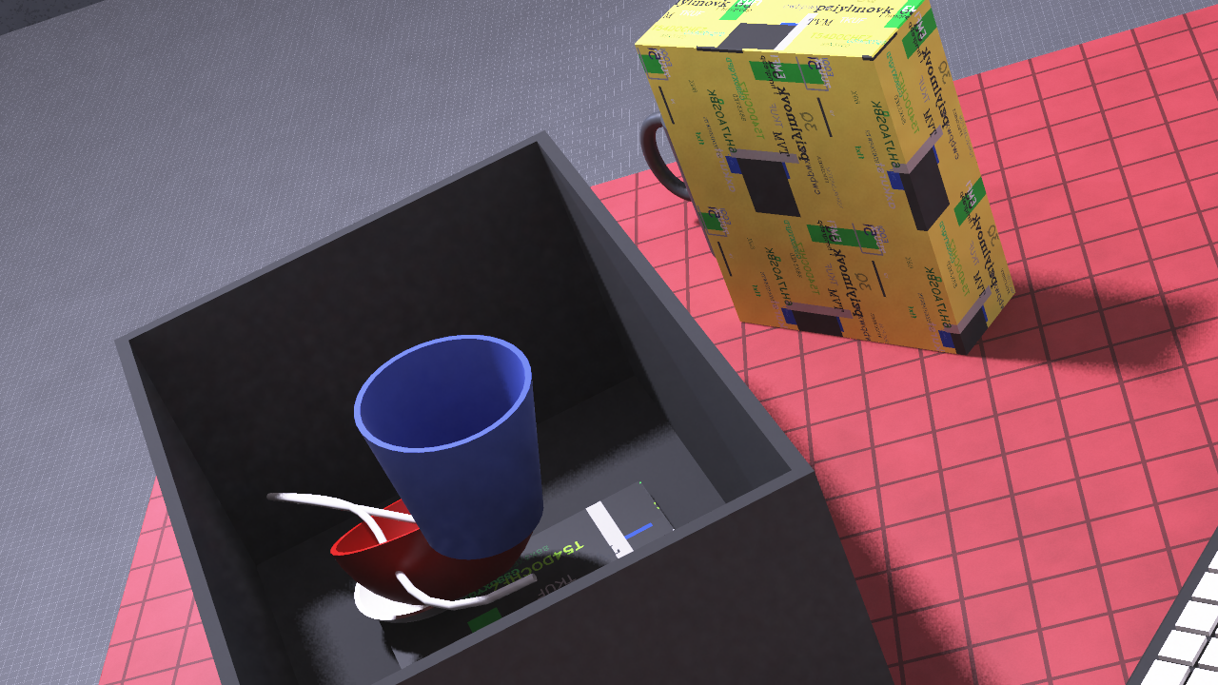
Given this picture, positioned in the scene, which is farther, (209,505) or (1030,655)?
(209,505)

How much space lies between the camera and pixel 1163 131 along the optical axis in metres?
1.39

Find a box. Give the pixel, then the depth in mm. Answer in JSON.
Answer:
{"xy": [832, 166], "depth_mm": 1243}

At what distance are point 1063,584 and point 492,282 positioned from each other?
0.37m

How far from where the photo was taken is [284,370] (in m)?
1.29

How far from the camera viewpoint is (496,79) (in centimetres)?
329.0

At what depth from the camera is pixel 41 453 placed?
2889 millimetres

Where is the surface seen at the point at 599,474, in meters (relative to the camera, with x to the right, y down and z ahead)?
(-0.005, 0.073, 1.300)

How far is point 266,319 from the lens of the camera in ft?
4.17

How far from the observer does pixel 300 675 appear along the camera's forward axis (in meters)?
1.25

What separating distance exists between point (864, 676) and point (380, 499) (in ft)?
1.34

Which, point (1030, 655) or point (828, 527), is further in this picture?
point (1030, 655)

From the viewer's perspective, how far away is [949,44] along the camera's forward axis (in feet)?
9.64

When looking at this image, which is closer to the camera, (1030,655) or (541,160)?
(1030,655)

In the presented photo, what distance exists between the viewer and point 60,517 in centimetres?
275.6

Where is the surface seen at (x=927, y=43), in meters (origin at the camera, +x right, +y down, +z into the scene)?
(0.165, -0.155, 1.209)

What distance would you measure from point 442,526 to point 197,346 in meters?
0.25

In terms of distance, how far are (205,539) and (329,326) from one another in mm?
191
